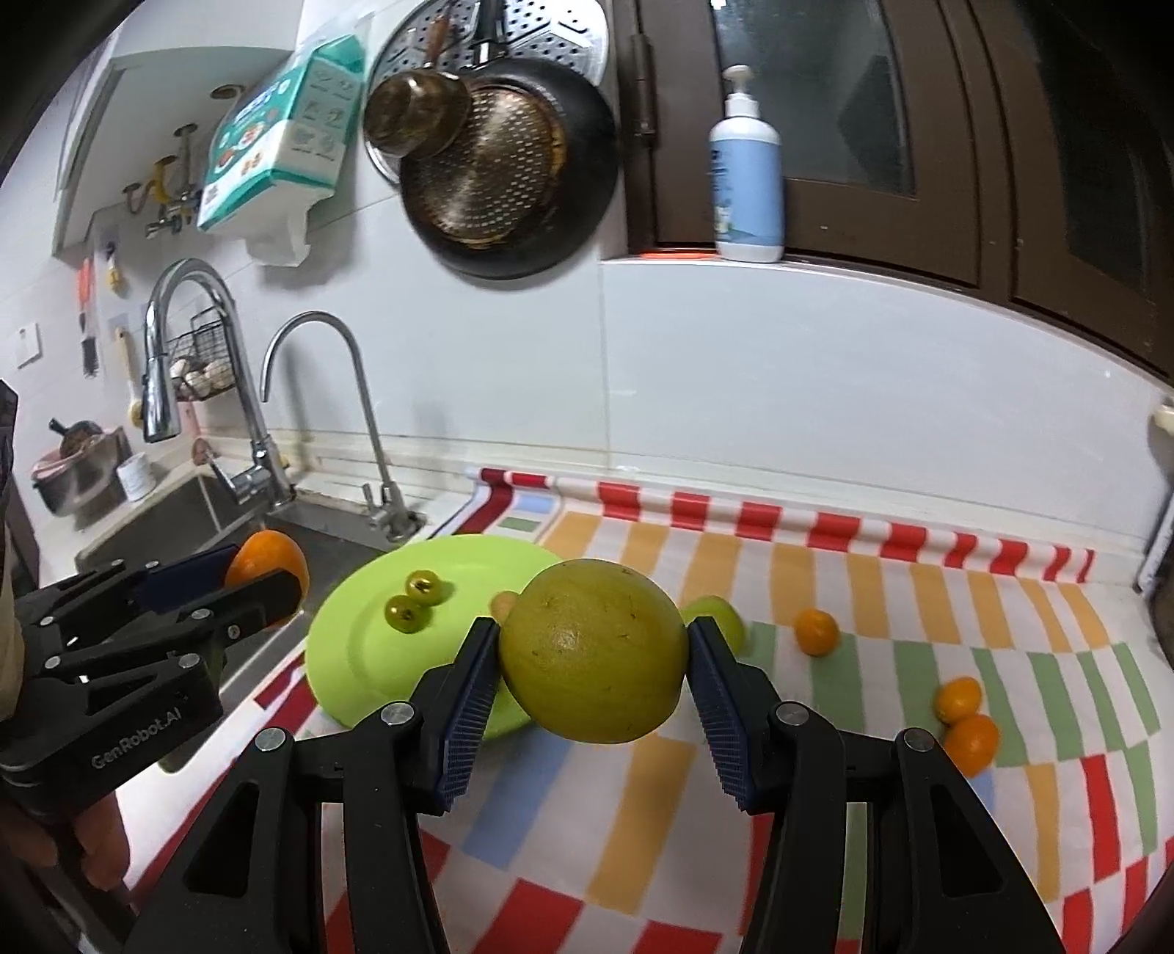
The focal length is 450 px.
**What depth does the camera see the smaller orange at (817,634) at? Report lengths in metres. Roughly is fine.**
Roughly 0.28 metres.

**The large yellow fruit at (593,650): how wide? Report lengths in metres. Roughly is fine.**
Roughly 0.05 metres.

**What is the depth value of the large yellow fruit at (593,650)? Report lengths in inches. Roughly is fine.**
Roughly 4 inches.

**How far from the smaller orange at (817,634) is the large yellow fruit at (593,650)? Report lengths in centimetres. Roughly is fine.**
Roughly 24 centimetres.

